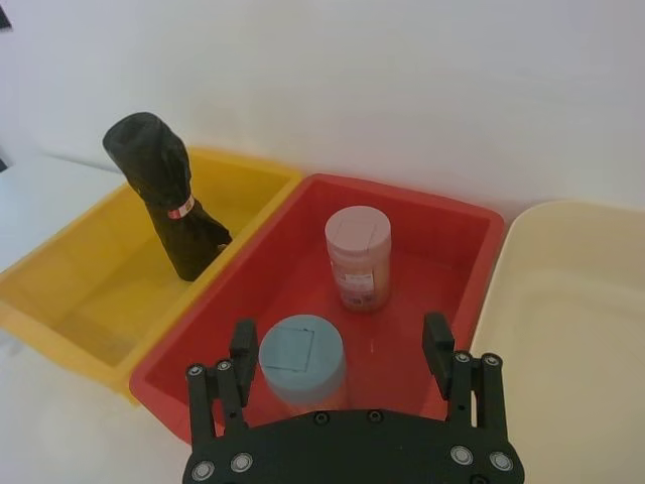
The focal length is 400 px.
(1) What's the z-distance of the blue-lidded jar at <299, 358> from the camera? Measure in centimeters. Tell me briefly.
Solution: Maybe 22.5 cm.
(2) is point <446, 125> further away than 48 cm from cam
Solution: No.
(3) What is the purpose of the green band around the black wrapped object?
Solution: The band around the black wrapped object is reddish rather than green, and it appears to hold the object together.
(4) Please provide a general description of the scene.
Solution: Three open containers, coloured yellow, red and cream, stand side by side on a white surface before a pale wall. A black wrapped object leans in the yellow container, two lidded jars stand in the red one, and no objects are visible in the cream one. Parts of a black gripper extend into view from the bottom.
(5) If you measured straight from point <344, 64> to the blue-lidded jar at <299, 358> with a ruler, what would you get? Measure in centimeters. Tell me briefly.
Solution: Somewhere around 23.5 cm.
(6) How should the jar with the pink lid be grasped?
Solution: It should be gripped gently around its sides and kept upright while being lifted.
